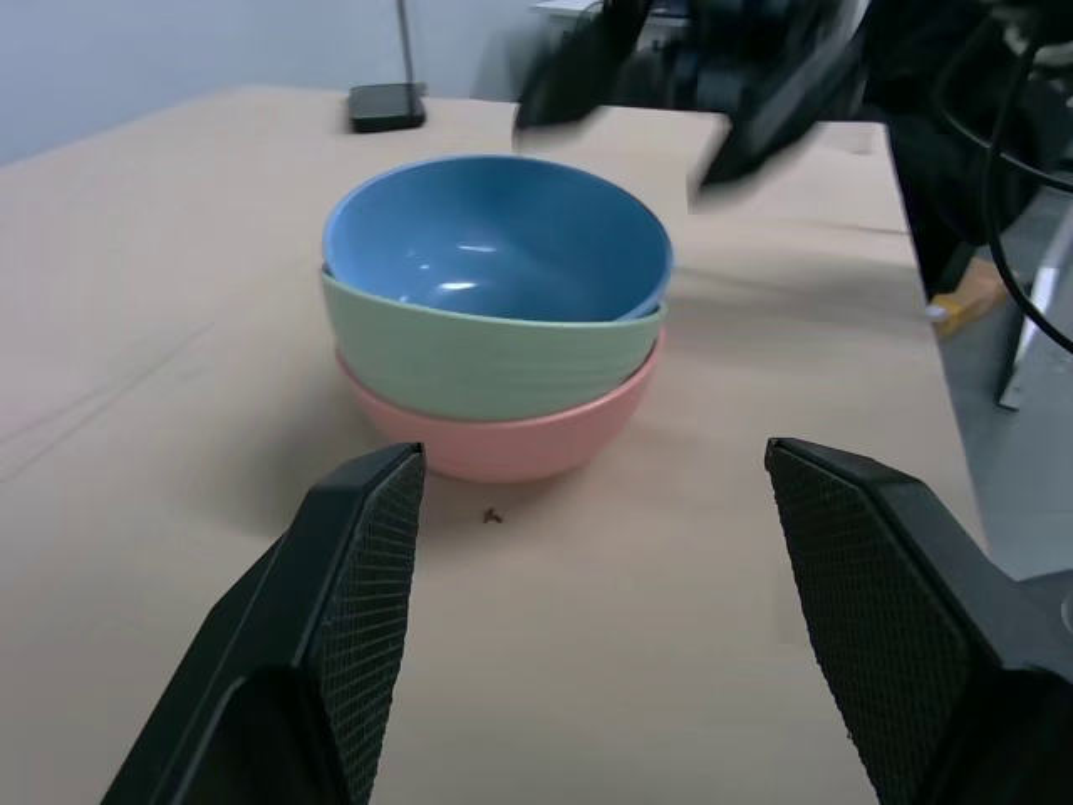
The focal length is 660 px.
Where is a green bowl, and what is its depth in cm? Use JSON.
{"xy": [488, 358], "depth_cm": 20.7}
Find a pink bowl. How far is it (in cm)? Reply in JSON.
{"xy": [502, 440], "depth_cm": 22.6}
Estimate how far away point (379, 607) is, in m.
0.075
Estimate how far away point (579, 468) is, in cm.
27.9
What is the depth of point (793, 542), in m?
0.095
